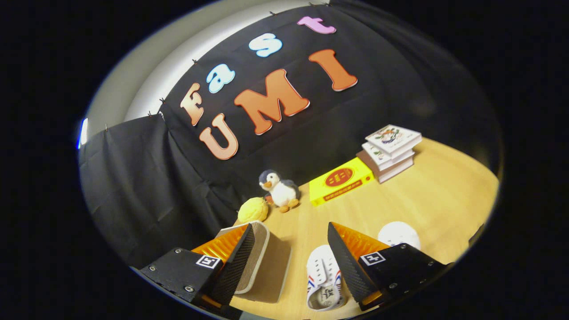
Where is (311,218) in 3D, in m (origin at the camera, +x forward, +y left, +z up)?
(0.493, -0.080, -0.221)

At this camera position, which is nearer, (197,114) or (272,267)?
(272,267)

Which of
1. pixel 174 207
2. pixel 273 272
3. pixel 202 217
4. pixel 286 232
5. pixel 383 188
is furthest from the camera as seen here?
pixel 202 217

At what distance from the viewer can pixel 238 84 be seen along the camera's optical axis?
2.354 feet

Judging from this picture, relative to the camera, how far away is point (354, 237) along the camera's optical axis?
4.11 inches

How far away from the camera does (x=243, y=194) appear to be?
42.58 inches

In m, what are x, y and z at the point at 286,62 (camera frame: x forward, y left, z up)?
(0.618, 0.015, 0.667)

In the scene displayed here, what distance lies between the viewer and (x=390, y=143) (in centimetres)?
46.0

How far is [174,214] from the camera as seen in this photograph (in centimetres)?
78.1

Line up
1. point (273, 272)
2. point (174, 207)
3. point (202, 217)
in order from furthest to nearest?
1. point (202, 217)
2. point (174, 207)
3. point (273, 272)

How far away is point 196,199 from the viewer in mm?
1024

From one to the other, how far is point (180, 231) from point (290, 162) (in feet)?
3.308

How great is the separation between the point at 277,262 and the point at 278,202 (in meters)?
0.341

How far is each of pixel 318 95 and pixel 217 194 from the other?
3.725ft

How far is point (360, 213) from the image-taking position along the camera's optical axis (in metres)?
0.392

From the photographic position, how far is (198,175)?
3.544 ft

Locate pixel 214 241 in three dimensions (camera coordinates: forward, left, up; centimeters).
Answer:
(9.7, 6.4, -7.4)

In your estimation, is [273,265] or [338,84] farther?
[338,84]

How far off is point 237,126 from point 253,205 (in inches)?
21.71

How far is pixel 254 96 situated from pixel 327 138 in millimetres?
503

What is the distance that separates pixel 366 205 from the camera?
40.6 cm

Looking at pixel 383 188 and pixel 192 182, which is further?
pixel 192 182

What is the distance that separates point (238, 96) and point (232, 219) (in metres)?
1.132
